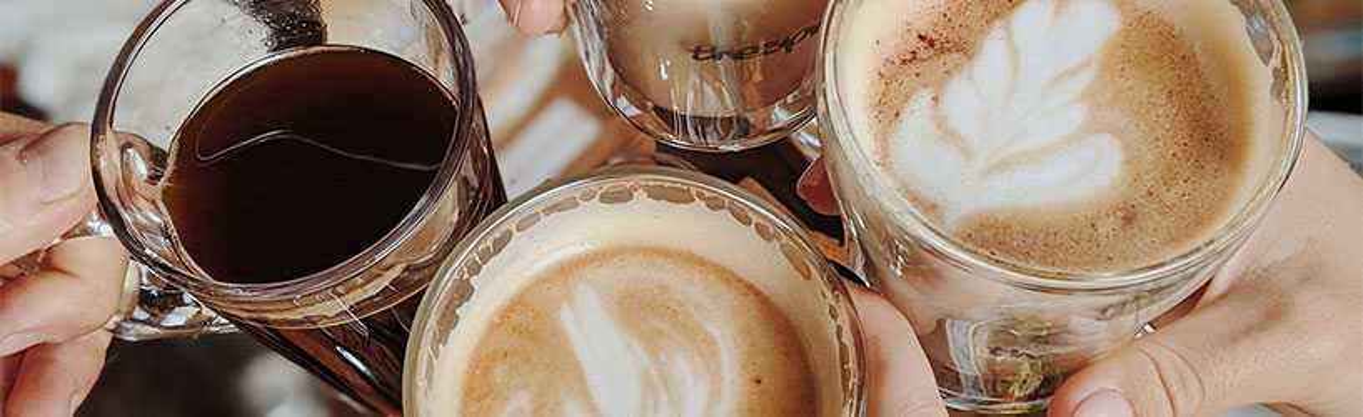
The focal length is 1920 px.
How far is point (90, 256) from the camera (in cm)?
47.4
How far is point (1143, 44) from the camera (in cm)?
38.8
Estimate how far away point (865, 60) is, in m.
0.385
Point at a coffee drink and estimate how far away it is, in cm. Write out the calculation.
Pixel: (304, 164)
Edge pixels: (177, 231), (444, 90)
Apparent span = sqrt((444 - 177)^2 + (231 - 90)^2) = 302 px
True span ≈ 6.6 cm
Distance from the camera = focal length * true span / apparent span = 1920 * 6.6 / 302 = 42.0 cm
